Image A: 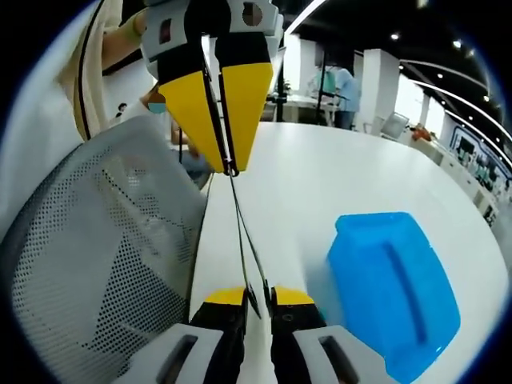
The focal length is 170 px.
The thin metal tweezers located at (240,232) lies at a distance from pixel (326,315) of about 5.1 inches.
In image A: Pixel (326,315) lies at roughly 4.8 inches from the camera.
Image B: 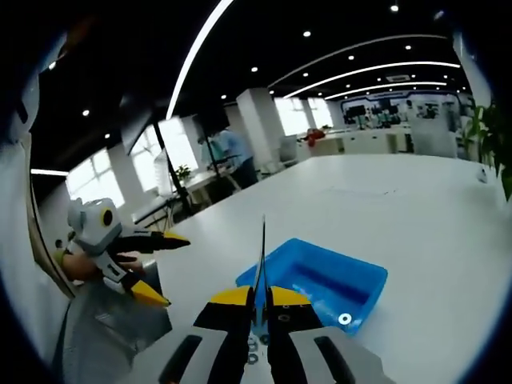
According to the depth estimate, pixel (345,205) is 16.3 inches from the camera.
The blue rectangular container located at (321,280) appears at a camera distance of 8.8 inches.
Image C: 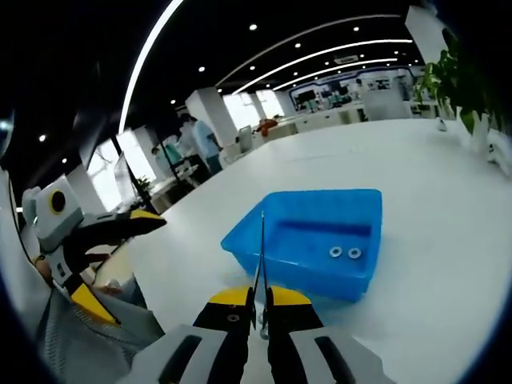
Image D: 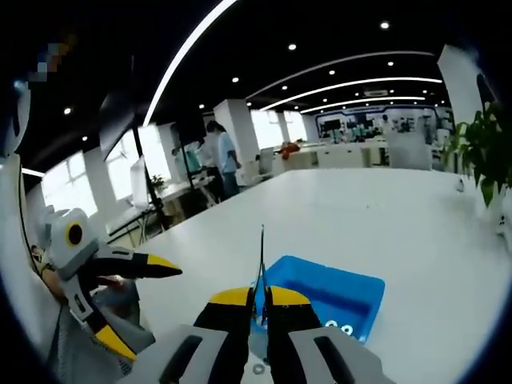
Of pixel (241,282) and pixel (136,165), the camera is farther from pixel (136,165).
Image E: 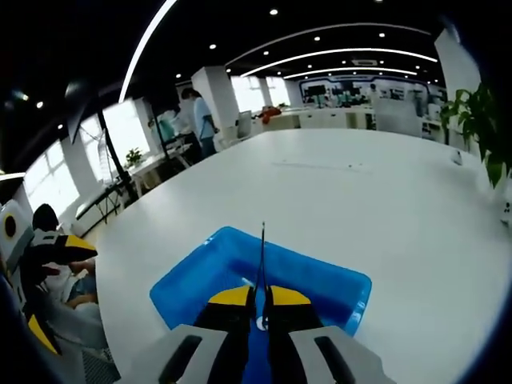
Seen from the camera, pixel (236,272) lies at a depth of 7.6 inches.
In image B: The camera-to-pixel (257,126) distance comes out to 144.6 inches.
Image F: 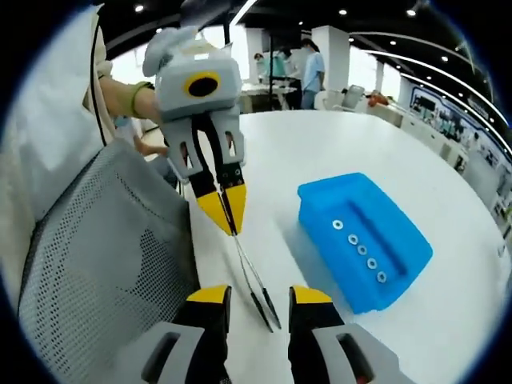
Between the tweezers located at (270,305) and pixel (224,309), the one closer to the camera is pixel (224,309).
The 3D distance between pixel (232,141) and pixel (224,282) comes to 5.9 inches.
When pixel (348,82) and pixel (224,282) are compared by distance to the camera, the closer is pixel (224,282).
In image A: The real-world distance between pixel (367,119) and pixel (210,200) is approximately 153.8 inches.
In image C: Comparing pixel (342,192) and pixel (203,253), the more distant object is pixel (203,253).
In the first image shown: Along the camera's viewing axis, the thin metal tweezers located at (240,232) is 7.6 inches out.
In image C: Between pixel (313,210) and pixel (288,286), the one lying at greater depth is pixel (313,210).
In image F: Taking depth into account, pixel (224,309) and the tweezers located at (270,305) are 3.4 inches apart.
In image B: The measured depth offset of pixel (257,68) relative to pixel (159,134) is 76.6 inches.
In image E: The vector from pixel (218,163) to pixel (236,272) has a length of 21.1 inches.
